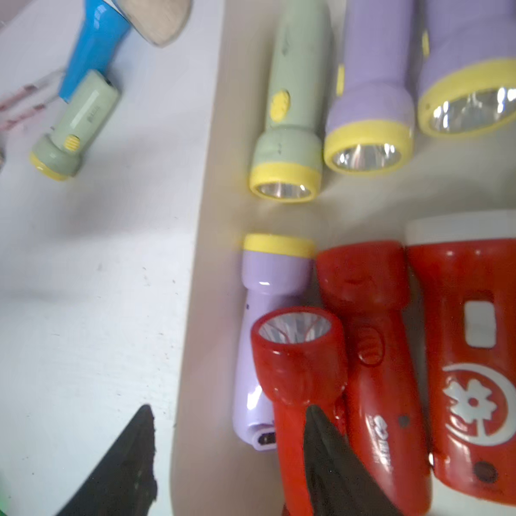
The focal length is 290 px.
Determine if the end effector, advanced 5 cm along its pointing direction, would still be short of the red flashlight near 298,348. no
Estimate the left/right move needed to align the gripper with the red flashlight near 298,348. I'd say 3.1 cm right.
